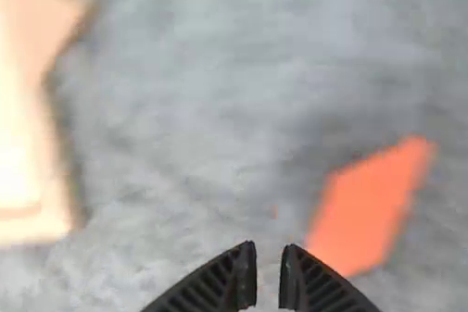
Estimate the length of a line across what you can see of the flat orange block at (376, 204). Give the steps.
Actual span ≈ 3.3 cm
Endpoints: (327, 181), (405, 217)
Span in pixels = √((405 − 327)² + (217 − 181)²) = 86 px
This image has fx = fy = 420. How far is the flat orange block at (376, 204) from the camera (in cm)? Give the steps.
Distance = focal length × actual span ÷ span in pixels = 420 × 3.3 ÷ 86 = 16.1 cm
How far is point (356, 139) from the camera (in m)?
0.159
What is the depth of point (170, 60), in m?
0.155
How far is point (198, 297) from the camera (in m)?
0.100
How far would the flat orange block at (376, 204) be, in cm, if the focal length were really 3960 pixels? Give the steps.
Distance = focal length × actual span ÷ span in pixels = 3960 × 3.3 ÷ 86 = 152.0 cm
